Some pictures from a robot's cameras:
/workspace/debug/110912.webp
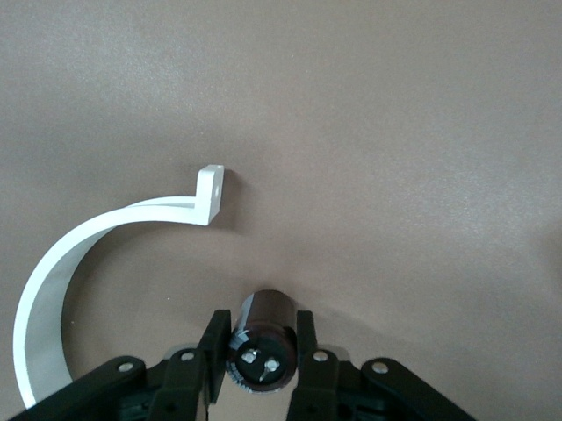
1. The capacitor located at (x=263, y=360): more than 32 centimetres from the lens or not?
No
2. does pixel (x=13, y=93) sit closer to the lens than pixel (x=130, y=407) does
No
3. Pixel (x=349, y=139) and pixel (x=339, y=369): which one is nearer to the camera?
pixel (x=339, y=369)
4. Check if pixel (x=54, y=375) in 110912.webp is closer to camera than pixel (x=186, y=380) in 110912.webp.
No
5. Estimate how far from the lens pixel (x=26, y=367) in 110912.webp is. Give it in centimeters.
16.6
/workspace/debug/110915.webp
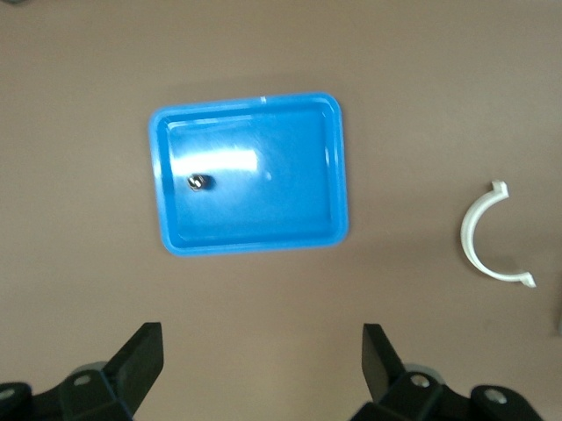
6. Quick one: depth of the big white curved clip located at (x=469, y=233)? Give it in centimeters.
59.8
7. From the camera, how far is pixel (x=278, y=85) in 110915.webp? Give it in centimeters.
60.2
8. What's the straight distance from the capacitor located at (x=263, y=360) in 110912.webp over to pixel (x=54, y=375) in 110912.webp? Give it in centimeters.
12.7
